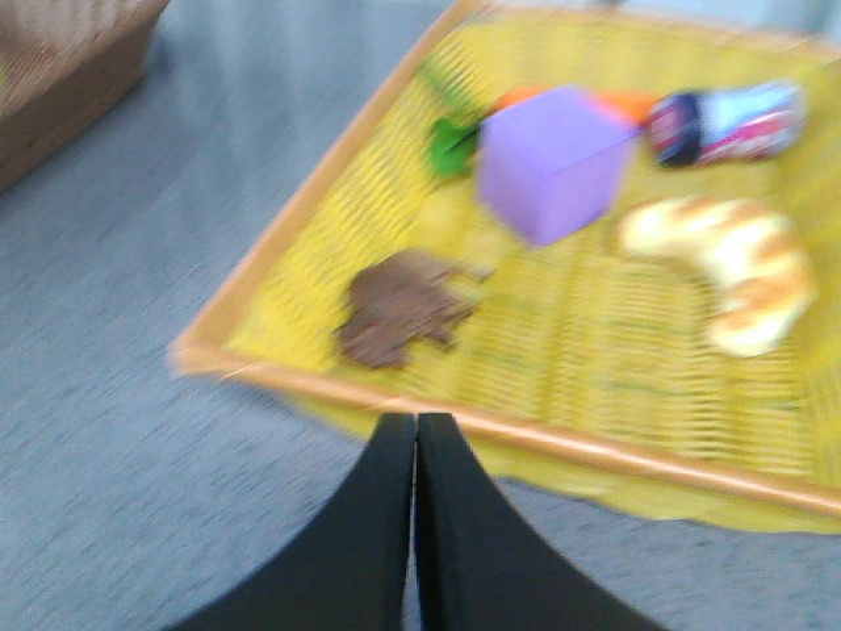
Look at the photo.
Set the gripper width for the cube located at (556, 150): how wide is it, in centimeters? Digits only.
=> 9.0
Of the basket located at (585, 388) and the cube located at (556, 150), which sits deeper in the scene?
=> cube
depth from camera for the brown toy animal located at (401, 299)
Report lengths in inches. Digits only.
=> 12.0
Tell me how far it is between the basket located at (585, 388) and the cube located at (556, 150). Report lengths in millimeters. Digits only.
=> 130
